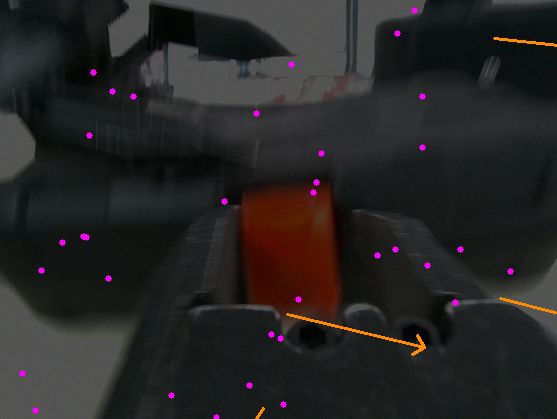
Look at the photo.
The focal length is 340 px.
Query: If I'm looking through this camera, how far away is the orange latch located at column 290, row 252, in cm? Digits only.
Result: 10.4
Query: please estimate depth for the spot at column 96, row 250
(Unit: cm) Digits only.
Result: 12.0
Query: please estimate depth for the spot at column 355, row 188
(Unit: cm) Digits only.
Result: 10.9
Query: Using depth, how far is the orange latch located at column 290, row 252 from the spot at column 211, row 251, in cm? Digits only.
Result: 3.7
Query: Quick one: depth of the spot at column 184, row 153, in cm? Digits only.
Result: 10.8
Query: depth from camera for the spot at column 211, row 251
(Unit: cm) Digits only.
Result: 7.2
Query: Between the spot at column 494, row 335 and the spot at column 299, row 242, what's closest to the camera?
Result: spot at column 494, row 335
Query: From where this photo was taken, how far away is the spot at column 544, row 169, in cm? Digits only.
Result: 11.6
